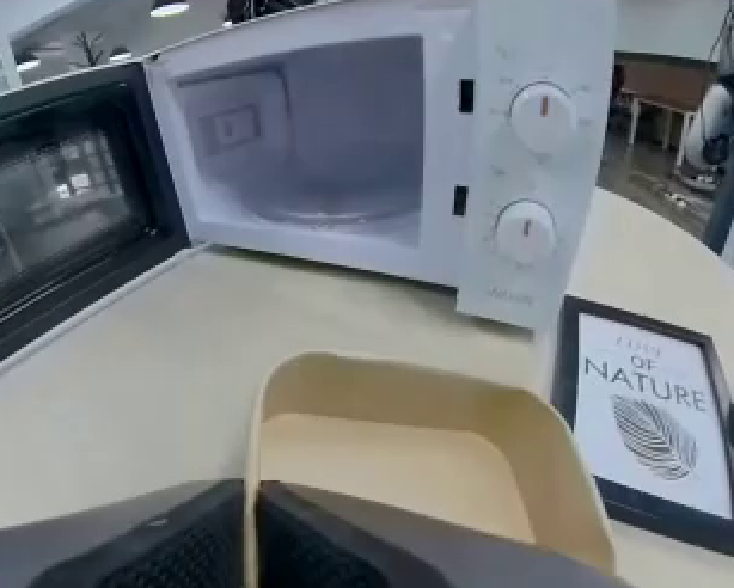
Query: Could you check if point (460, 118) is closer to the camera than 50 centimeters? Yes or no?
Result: Yes
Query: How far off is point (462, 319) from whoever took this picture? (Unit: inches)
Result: 13.4
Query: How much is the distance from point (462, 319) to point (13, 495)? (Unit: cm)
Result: 39.5
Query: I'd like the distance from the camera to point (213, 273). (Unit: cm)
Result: 40.6
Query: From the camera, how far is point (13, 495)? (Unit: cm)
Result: 15.2
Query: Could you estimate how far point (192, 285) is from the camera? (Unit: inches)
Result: 15.1
